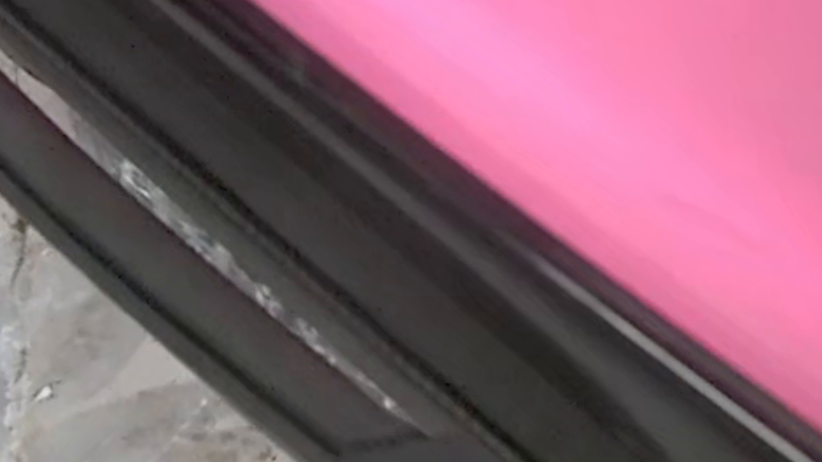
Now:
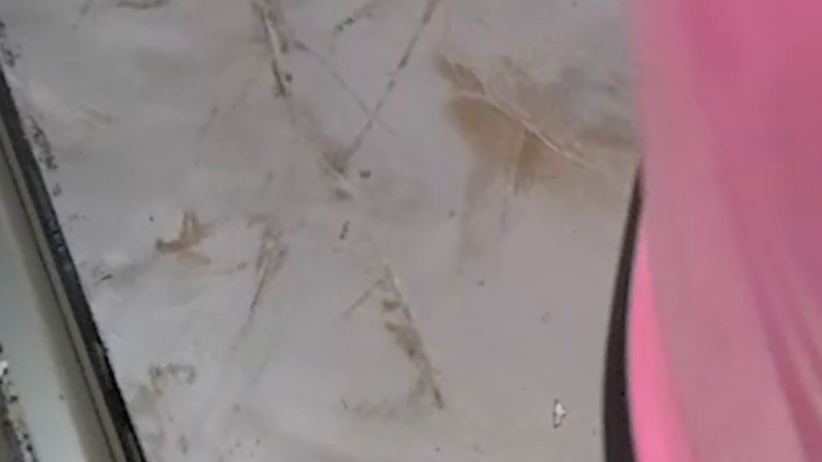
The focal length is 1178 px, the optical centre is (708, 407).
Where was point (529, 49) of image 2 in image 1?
out of view
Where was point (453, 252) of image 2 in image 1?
out of view
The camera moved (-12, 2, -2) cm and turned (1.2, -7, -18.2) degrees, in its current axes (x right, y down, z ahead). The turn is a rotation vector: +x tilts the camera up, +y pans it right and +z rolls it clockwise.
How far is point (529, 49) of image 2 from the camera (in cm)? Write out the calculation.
In image 1: out of view, so can't triangulate
Estimated depth: about 29.6 cm
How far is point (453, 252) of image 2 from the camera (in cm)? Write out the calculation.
In image 1: out of view, so can't triangulate
Estimated depth: about 27.0 cm
